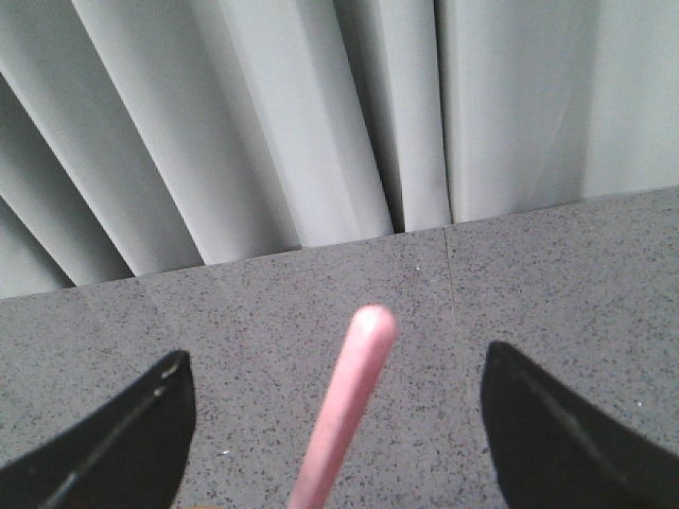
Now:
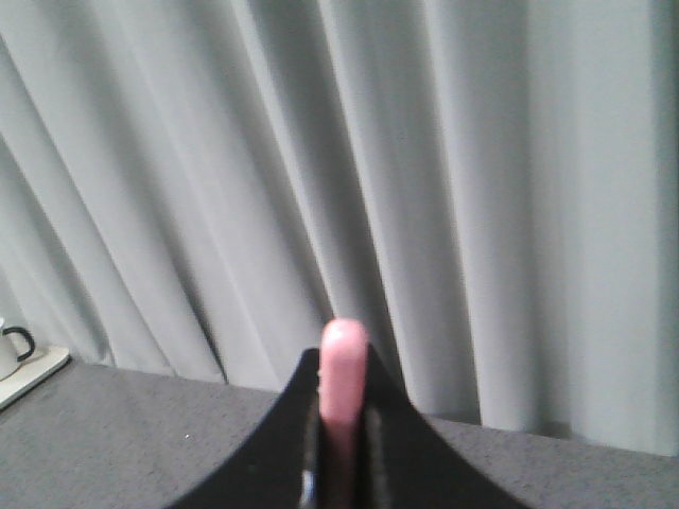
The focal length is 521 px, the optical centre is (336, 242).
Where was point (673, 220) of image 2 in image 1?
out of view
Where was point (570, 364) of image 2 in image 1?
[274, 170]
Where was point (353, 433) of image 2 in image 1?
on the gripper
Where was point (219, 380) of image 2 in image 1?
out of view
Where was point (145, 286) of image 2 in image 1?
out of view
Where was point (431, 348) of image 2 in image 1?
[127, 193]
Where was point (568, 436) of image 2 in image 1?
[295, 249]
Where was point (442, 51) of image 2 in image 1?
out of view
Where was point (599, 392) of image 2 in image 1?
[304, 190]
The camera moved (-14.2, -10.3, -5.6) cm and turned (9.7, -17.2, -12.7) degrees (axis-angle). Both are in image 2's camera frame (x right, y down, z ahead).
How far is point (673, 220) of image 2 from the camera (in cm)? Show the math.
Match in image 1: out of view, so can't triangulate
Depth ≈ 40.1 cm
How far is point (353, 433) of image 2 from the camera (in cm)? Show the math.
Match in image 1: it moves with the camera, so can't triangulate
Depth ≈ 9.0 cm
